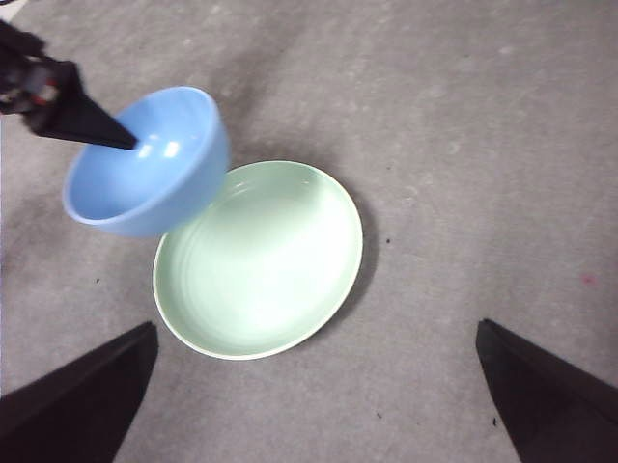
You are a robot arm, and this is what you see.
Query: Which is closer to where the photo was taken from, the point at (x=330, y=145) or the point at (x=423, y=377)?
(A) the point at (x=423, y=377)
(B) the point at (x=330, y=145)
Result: A
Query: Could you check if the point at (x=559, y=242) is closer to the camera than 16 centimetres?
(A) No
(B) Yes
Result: A
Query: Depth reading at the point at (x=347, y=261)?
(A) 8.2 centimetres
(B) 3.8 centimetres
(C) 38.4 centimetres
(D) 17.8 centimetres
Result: C
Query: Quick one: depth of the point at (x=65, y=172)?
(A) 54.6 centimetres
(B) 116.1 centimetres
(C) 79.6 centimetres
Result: A
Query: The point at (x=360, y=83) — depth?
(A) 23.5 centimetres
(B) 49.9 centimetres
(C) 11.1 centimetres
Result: B
